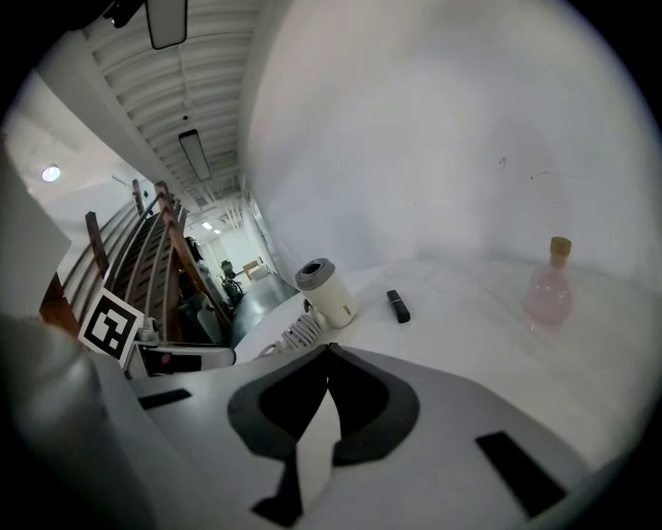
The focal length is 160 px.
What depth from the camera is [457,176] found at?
268 millimetres

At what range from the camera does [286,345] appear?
21.1cm

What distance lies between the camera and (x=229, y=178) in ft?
8.365

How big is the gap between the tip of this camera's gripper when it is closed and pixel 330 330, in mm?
179

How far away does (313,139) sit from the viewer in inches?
23.09

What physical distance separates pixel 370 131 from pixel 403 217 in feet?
0.941

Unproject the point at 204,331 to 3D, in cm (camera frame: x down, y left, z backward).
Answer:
(68.0, 130.2, -127.8)

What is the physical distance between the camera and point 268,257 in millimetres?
3432

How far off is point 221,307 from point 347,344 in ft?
8.585

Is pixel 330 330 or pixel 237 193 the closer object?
pixel 330 330

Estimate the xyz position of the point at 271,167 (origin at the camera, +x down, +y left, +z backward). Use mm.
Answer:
(-810, 484, -1110)

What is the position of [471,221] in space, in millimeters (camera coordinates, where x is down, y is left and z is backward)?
(-106, -331, -286)

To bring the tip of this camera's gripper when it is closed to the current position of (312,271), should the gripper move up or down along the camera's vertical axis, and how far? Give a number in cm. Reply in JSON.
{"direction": "up", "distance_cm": 4.3}

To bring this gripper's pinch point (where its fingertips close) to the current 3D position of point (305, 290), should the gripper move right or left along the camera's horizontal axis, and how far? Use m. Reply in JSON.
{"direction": "left", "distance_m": 0.032}

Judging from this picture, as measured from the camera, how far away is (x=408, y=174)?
1.204 ft

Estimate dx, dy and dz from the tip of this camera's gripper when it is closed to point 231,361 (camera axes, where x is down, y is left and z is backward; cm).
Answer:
(6.8, 11.9, -5.3)

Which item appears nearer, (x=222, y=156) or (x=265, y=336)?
(x=265, y=336)

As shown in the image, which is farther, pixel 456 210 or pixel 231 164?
pixel 231 164

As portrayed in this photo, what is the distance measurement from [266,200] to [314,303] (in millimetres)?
1757

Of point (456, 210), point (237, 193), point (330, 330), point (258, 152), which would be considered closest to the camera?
point (330, 330)

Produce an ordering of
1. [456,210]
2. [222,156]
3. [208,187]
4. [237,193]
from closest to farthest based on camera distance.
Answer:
[456,210], [222,156], [208,187], [237,193]

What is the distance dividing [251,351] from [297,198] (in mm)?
945

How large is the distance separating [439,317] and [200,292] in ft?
8.316

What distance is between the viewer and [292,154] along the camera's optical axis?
789 mm

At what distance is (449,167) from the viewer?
273mm

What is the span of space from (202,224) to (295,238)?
3798 mm

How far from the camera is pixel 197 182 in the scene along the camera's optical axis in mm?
2065
